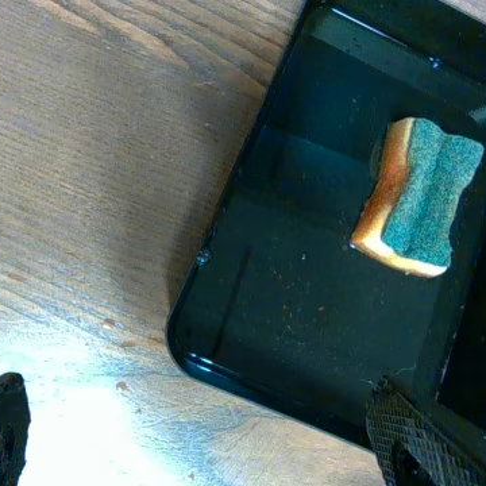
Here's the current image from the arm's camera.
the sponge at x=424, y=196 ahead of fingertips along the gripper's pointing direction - 17.9 centimetres
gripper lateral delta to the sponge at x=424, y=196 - 13.7 centimetres to the right
